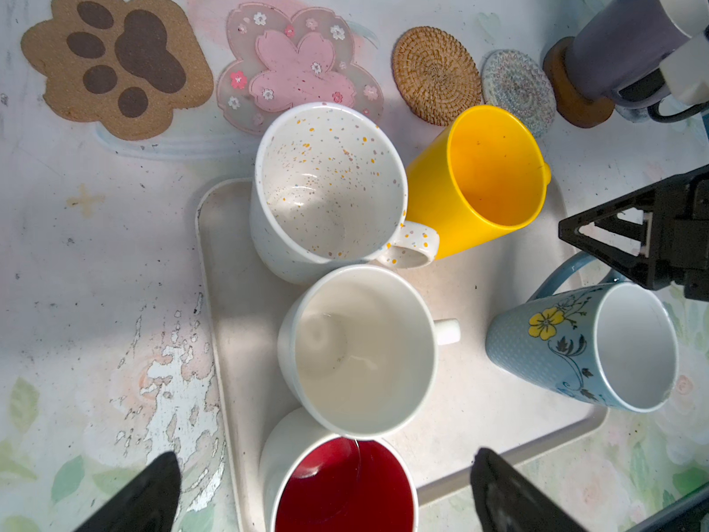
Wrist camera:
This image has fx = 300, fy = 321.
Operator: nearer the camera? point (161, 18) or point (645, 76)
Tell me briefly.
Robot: Point (161, 18), it seems.
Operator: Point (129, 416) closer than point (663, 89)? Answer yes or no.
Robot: Yes
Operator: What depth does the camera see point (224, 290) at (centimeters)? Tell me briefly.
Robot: About 22.1 cm.
